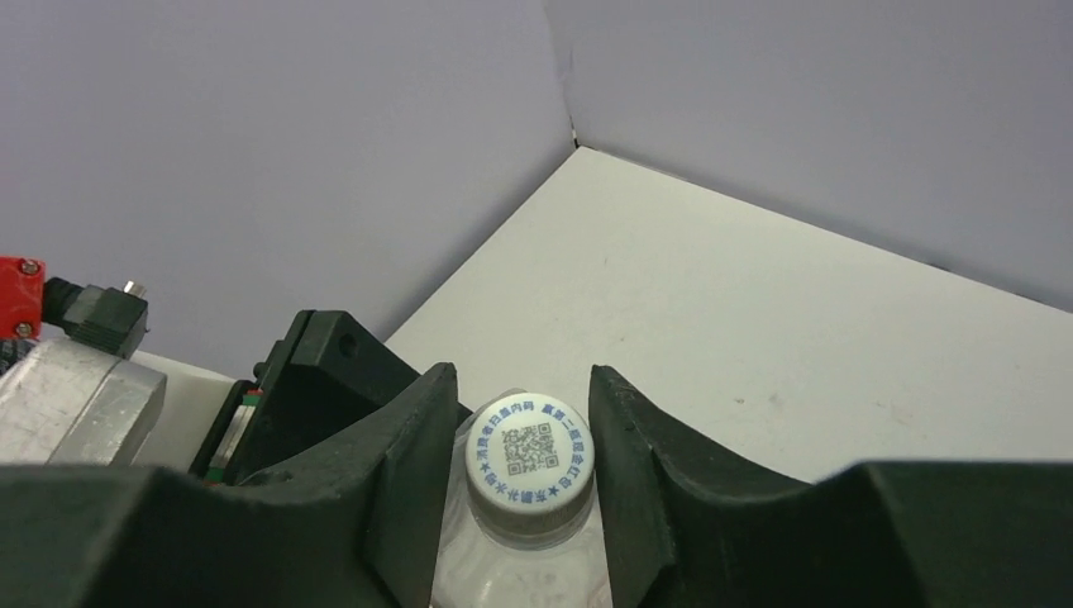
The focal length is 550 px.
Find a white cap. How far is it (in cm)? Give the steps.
Pixel: (530, 456)
Edge pixels: (529, 393), (529, 532)
Apparent span = 532 - 393 = 139 px
Physical span: about 2.9 cm
Distance = focal length * physical span / apparent span = 550 * 2.9 / 139 = 11.5 cm
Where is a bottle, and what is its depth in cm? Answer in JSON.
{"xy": [523, 557], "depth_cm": 12.4}
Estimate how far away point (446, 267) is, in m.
0.848
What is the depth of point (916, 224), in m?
0.643
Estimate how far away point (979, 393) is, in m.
0.561
